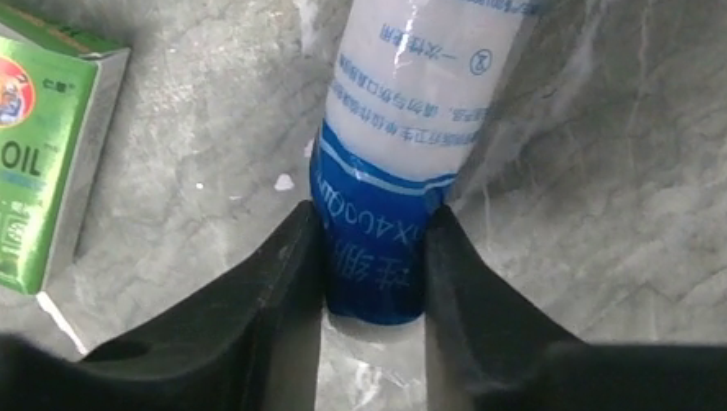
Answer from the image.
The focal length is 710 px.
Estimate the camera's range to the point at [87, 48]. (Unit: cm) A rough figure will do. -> around 14 cm
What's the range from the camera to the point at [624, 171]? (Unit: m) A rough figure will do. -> around 0.15 m
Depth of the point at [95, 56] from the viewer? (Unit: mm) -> around 141 mm
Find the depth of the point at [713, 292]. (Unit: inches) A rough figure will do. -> around 6 in
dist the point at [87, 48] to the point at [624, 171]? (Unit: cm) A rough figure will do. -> around 12 cm
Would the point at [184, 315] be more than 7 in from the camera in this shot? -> no
